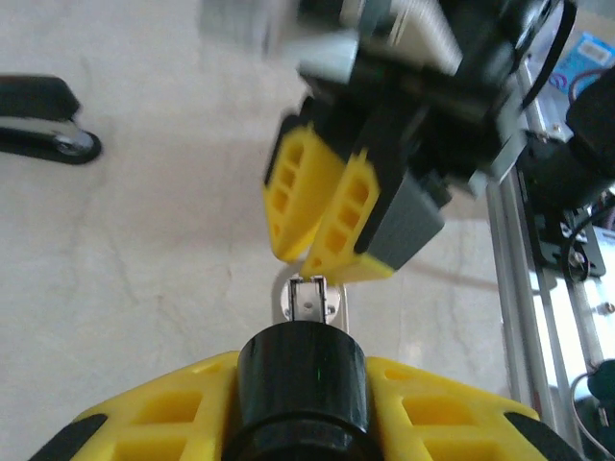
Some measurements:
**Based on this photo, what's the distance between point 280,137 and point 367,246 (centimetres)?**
Close to 7.0 centimetres.

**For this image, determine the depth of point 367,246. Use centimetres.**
Roughly 14.3 centimetres from the viewpoint.

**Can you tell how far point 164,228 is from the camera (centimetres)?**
Point 164,228 sits about 31.2 centimetres away.

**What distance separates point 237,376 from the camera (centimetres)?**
Depth: 7.6 centimetres.

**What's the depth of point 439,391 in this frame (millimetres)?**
Depth: 70 millimetres.

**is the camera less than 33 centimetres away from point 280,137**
Yep.

